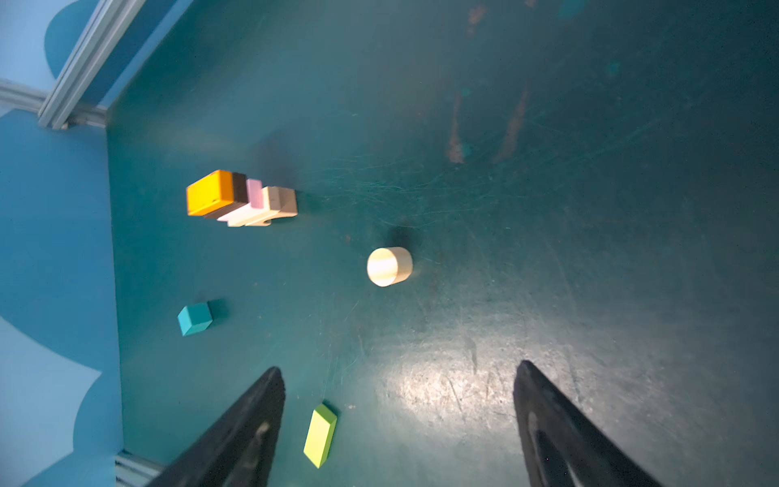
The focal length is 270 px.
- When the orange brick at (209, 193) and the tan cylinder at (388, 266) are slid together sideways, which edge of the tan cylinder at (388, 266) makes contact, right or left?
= left
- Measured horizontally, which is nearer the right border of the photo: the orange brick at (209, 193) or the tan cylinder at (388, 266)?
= the tan cylinder
